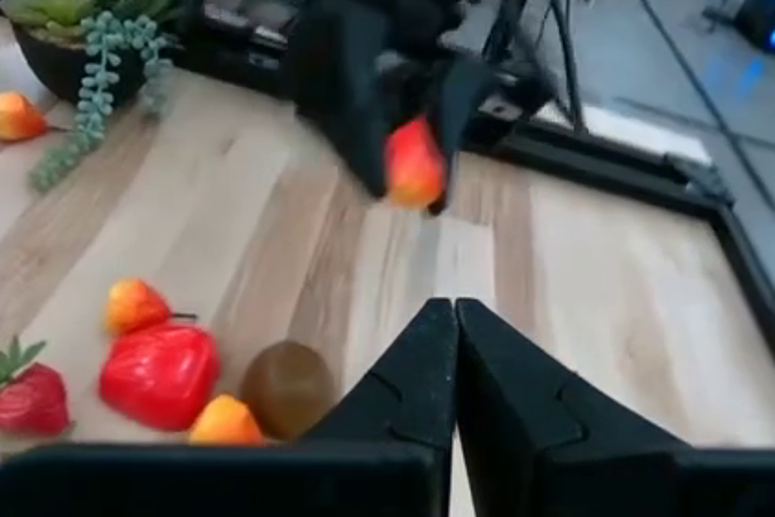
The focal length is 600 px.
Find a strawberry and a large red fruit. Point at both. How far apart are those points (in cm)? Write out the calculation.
Strawberry: pixel (17, 386), depth: about 26.3 cm
Large red fruit: pixel (161, 372), depth: about 29.3 cm
Difference in the image plane: about 5.3 cm
Depth difference = 29.3 - 26.3 = 3.0 cm
Straight-line distance = sqrt(difference in the image plane^2 + depth difference^2) = sqrt(5.3^2 + 3.0^2) = 6.1 cm
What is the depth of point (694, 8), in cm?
507.7
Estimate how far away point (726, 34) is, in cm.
476.6
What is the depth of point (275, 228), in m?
0.42
